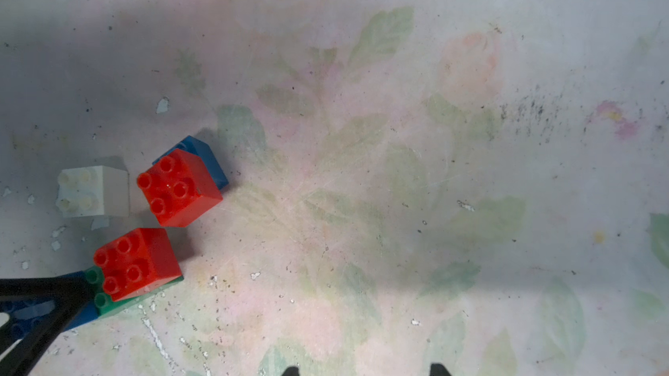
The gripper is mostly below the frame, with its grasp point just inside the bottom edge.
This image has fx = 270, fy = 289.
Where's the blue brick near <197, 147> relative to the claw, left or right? Left.
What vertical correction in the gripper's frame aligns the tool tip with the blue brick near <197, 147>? Up 4.9 cm.
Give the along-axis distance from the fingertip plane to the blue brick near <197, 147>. 11.8 cm.
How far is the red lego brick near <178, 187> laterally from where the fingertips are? Left 10.4 cm.
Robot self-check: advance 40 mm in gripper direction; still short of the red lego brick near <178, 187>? Yes.
